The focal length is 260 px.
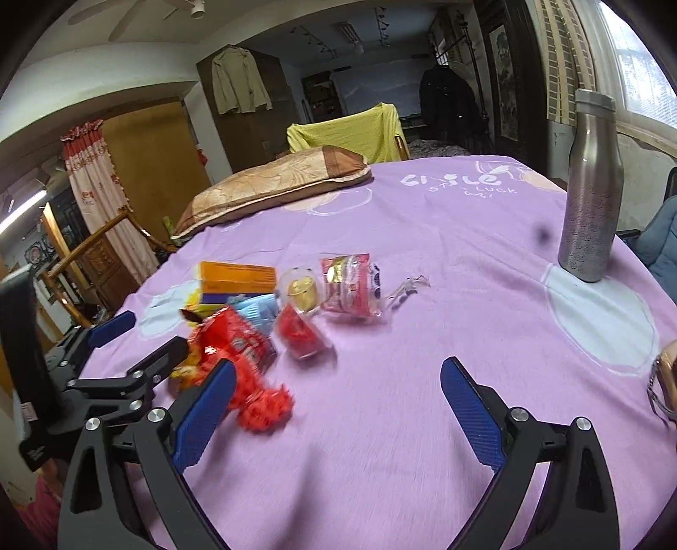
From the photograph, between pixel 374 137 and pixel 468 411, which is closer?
pixel 468 411

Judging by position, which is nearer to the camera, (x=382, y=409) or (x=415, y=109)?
(x=382, y=409)

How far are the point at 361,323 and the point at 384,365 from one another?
0.187 ft

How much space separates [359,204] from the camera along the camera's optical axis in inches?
20.26

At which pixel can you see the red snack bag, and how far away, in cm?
(237, 343), 20.8 cm

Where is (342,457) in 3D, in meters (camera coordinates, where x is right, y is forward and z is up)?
(0.002, 0.152, -0.116)

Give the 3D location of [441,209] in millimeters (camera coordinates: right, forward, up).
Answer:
(174, 411, 137)

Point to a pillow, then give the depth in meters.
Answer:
[271, 191], 0.637 meters

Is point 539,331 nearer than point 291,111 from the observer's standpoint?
Yes

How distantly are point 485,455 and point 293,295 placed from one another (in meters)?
0.235

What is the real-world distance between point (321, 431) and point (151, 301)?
0.431 meters

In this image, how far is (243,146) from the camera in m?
2.122

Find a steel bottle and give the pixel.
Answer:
(593, 191)

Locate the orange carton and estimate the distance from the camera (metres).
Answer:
(237, 275), 0.267 metres

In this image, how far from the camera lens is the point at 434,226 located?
1.198ft

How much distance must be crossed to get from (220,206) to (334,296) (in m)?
0.570

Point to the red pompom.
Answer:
(267,404)

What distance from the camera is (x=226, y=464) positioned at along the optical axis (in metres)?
0.158

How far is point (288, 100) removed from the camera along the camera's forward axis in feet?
8.903

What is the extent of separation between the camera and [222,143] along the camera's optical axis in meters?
2.118

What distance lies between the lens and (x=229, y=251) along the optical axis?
500 mm

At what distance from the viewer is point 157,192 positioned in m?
1.707
